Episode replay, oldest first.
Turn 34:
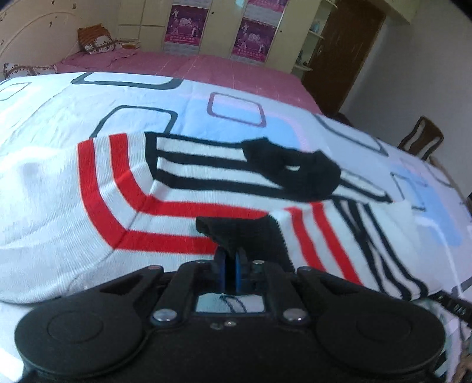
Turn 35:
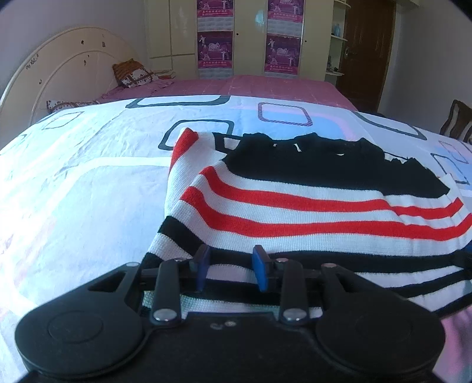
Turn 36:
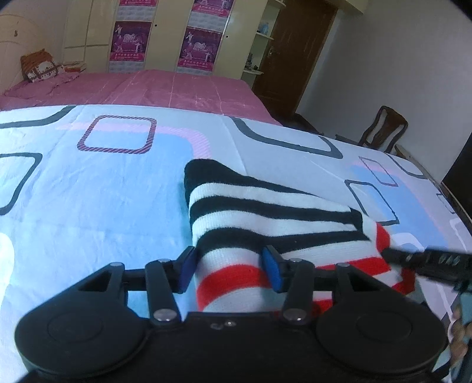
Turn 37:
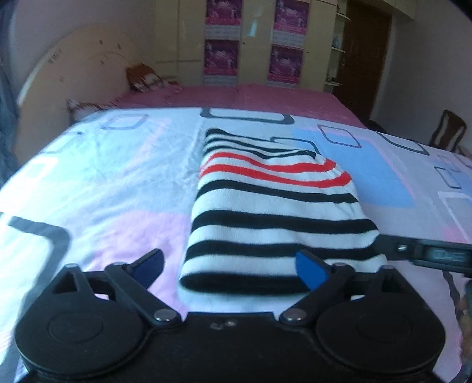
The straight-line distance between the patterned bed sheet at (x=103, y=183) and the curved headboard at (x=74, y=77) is one hundred eleven centimetres.
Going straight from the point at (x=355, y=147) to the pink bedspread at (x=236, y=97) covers one hundred thirty-one centimetres.
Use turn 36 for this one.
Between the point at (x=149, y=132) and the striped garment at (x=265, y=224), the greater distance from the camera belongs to the point at (x=149, y=132).
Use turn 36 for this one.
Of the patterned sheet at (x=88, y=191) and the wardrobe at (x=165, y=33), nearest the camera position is the patterned sheet.
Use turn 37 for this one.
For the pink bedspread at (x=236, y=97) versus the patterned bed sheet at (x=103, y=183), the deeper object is the pink bedspread.
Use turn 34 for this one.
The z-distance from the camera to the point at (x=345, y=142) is forty-four centimetres.
